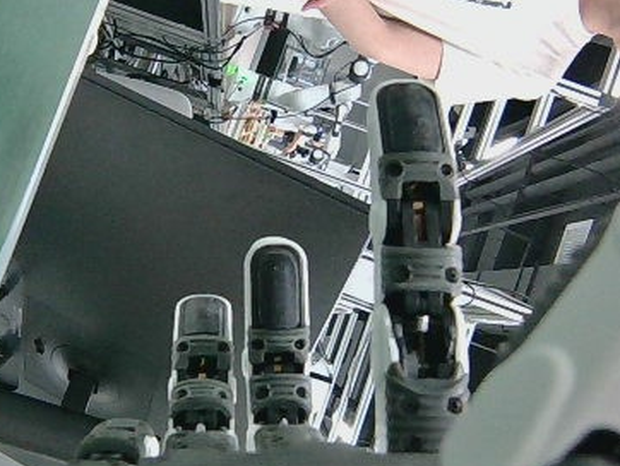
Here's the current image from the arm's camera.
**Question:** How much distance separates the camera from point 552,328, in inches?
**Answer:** Roughly 3.3 inches from the viewpoint.

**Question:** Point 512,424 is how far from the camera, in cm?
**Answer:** That's 8.2 centimetres.

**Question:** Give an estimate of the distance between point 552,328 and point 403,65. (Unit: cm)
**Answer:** Roughly 134.0 centimetres.

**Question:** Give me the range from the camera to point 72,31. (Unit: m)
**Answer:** Point 72,31 sits about 0.211 metres away.

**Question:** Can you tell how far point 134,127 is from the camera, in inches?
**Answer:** That's 18.8 inches.

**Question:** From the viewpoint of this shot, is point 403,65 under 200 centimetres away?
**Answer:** yep

